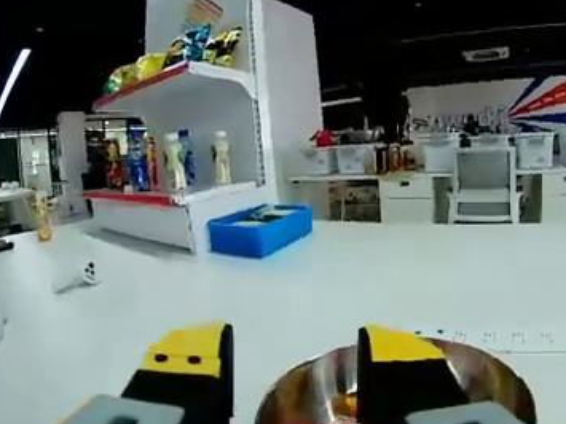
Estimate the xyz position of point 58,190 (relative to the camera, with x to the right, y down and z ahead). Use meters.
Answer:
(-4.591, -0.270, 5.752)

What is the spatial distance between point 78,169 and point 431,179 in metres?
6.673

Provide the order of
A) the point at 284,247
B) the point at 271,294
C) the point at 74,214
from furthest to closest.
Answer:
the point at 74,214 > the point at 284,247 > the point at 271,294

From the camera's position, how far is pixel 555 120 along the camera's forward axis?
15.321 feet

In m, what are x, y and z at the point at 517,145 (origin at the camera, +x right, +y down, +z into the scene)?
(1.491, -0.375, 1.737)

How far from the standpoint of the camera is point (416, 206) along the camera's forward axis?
2.242m

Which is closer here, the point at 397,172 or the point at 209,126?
the point at 209,126

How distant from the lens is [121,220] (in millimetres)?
1156

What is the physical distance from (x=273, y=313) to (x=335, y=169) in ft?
7.514

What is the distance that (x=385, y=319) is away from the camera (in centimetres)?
49.1

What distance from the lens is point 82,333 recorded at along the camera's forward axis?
482mm

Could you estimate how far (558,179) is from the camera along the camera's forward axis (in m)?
1.596

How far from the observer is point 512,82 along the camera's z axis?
16.508 ft

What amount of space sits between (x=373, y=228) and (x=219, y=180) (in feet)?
1.745

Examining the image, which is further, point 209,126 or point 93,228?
point 93,228

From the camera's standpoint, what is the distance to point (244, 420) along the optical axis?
12.30 inches

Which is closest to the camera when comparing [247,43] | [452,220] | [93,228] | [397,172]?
[247,43]

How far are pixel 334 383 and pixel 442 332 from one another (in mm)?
236

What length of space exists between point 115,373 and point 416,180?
2200 millimetres

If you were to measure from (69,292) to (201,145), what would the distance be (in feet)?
2.404

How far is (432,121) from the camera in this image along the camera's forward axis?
618.2cm

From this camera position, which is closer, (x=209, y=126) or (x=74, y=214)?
(x=209, y=126)

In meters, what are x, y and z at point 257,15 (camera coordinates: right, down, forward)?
(-0.101, -0.702, 1.058)
